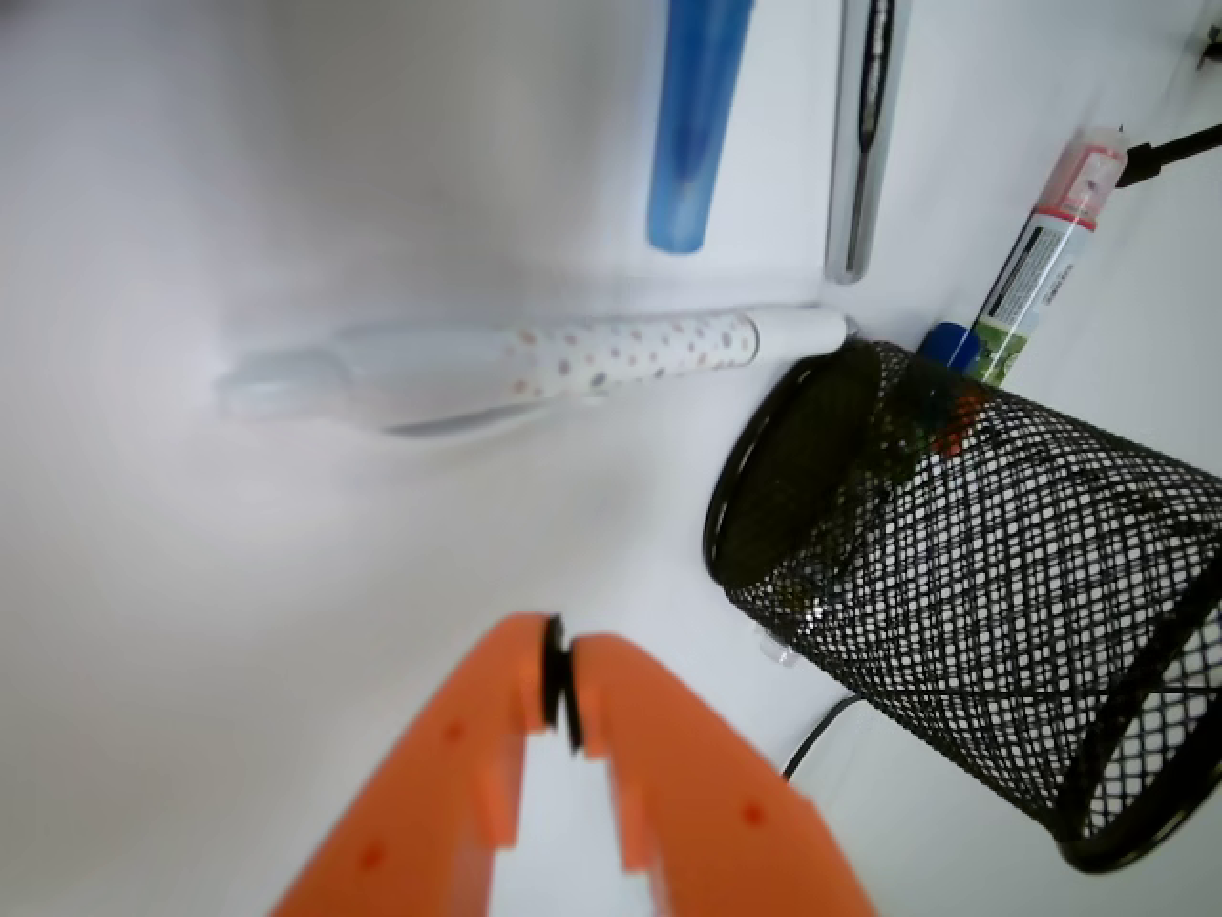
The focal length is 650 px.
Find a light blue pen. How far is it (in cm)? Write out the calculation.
Pixel: (692, 115)
Endpoints: (658, 121), (726, 128)
Span in pixels = sqrt((726 - 658)**2 + (128 - 121)**2) = 68 px
Real span ~ 1.0 cm
Depth = focal length * real span / span in pixels = 650 * 1.0 / 68 = 9.6 cm
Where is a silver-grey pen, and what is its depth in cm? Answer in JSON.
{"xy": [863, 134], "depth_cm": 13.5}
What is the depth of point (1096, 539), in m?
0.15
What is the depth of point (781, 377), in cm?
17.0
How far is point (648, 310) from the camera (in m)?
0.12
